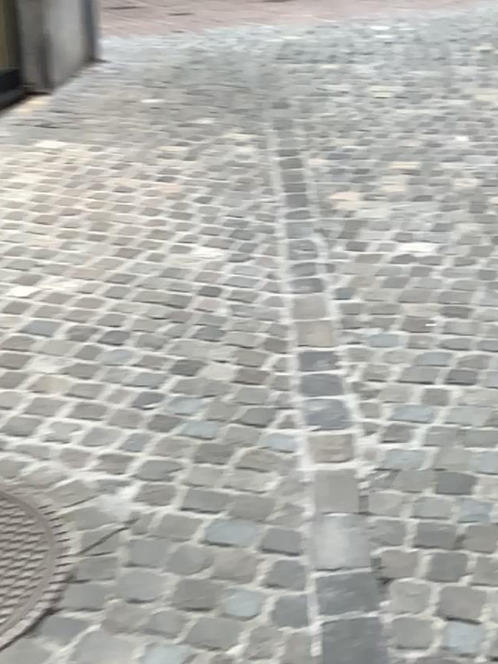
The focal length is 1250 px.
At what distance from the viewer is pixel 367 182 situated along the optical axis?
15.6 ft

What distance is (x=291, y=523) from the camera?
8.70 ft

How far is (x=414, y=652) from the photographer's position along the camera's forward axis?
7.38 ft

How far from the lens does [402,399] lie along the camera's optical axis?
312 cm

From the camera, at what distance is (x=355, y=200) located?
456 cm

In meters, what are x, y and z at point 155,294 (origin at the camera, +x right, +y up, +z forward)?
(-0.28, 0.12, 3.80)

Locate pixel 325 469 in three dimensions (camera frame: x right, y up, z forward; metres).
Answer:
(0.18, -0.31, 2.84)

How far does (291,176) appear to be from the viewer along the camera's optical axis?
15.9ft

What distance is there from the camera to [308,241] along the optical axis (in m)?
4.19

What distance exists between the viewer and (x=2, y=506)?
2.78 m

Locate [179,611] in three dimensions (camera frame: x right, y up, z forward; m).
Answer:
(-0.13, -0.52, 2.40)

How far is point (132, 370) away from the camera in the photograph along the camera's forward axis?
10.9 ft
